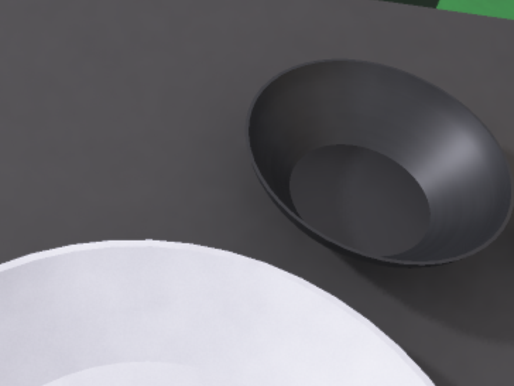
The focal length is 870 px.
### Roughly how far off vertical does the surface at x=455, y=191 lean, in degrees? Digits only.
44

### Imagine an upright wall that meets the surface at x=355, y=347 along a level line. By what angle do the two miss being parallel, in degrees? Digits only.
59

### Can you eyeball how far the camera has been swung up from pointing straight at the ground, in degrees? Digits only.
43

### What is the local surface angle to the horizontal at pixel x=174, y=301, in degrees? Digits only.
28

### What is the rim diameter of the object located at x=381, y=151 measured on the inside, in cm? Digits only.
12.7

